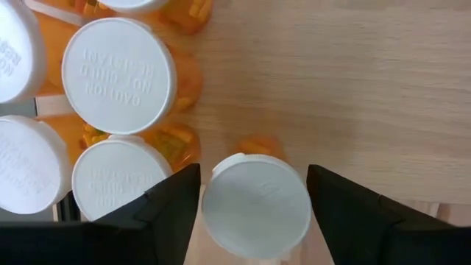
Q1. Relative to the gripper, which way, right or left in the camera view, is the bottle at pixel (34,165)'s sideways misalignment?
A1. Left.

Q2. Which direction, right or left, in the image should the white cap at pixel (120,76) be carried to place it onto the bottle at pixel (34,165)?
A2. Left.

Q3. Suppose the image is a map with north at the top. Is the white cap at pixel (120,76) north of the bottle at pixel (34,165)?
A3. Yes.

